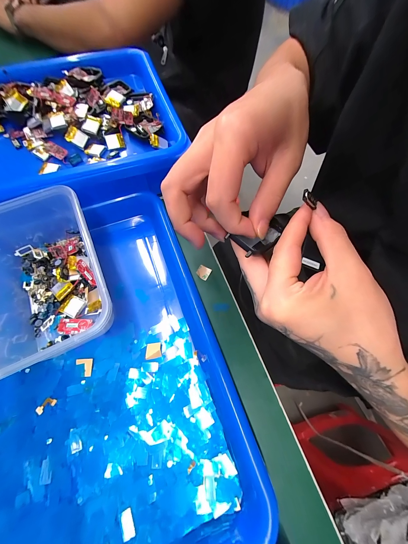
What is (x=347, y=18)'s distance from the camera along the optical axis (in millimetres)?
211

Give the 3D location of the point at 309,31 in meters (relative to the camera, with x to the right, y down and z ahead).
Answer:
(0.118, -0.271, 0.234)

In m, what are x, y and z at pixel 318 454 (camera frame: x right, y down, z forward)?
(0.298, 0.476, 0.545)

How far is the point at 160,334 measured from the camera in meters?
0.210

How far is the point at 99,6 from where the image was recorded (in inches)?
14.65

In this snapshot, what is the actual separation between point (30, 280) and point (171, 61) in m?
0.725

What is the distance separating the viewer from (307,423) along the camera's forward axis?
689 millimetres

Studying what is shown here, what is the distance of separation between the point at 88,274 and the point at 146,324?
0.081 meters

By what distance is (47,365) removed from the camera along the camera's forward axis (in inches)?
7.56

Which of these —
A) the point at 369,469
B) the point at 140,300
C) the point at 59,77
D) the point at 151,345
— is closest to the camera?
the point at 151,345

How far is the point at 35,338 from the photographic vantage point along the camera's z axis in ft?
0.670

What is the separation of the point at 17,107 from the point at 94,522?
42.1 cm

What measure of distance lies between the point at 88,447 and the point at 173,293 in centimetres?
14.4

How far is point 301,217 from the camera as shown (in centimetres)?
14.8

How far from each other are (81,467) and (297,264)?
0.728ft

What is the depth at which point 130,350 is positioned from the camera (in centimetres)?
20.2

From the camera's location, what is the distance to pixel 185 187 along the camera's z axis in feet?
0.480

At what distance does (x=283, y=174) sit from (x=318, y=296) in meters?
0.089

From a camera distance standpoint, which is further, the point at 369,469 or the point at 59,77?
the point at 369,469

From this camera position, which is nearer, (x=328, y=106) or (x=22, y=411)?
(x=22, y=411)

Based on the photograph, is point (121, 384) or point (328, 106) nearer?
point (121, 384)

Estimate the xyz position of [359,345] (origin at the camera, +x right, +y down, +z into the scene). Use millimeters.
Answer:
(94, 45, 127)

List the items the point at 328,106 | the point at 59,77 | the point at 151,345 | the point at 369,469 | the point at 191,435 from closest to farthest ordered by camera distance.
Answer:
the point at 191,435 → the point at 151,345 → the point at 328,106 → the point at 59,77 → the point at 369,469
